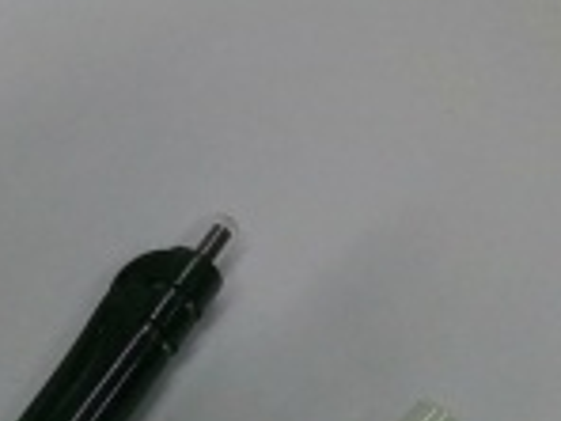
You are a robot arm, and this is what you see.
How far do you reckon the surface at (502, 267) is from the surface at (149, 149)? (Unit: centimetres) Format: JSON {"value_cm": 7.3}
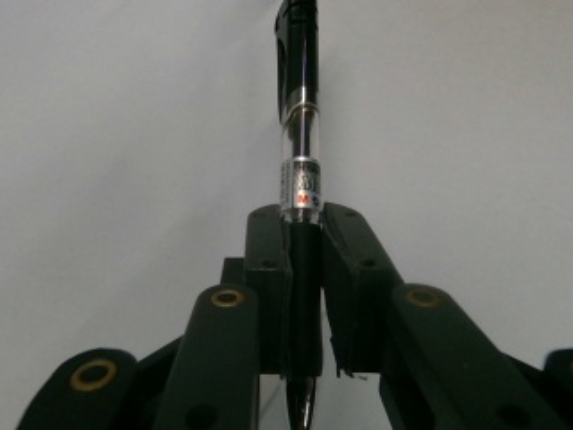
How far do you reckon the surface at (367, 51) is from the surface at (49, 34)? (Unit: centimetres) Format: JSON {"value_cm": 15.8}
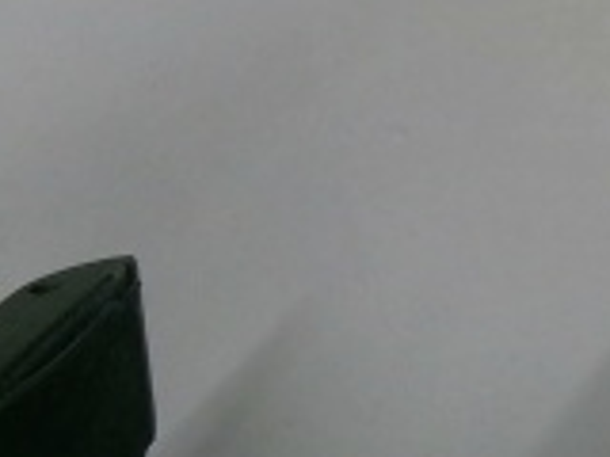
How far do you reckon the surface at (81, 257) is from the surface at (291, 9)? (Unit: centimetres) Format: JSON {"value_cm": 5.9}
